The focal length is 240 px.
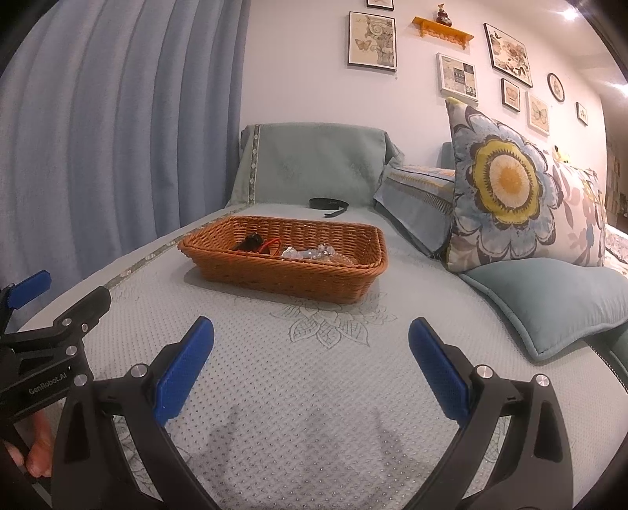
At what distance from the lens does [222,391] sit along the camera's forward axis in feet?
0.545

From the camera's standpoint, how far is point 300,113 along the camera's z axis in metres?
1.245

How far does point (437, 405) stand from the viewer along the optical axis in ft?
0.506

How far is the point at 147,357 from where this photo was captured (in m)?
0.184

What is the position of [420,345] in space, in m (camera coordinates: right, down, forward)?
(0.049, 0.041, 0.096)

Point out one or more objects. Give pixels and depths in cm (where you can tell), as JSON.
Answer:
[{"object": "red cord", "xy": [271, 245]}, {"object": "brown wicker basket", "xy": [283, 275], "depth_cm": 29.1}, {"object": "black strap", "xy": [330, 204], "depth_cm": 109.0}, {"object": "plain teal cushion", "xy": [550, 298]}]

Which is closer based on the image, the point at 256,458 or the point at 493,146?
the point at 256,458

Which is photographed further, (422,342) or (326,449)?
(326,449)

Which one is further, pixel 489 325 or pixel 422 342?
pixel 489 325

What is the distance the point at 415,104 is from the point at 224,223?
1.384 m

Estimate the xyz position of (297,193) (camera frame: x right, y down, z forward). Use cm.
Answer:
(-7.6, -31.0, 119.1)

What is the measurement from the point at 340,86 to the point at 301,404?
1.518 m

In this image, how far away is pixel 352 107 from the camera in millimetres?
1218

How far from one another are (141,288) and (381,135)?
1.285m

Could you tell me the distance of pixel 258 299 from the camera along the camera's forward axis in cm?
30.5

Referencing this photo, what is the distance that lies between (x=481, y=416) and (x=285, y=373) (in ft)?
0.577

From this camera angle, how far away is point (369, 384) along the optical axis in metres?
0.182

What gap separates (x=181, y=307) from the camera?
0.273 m
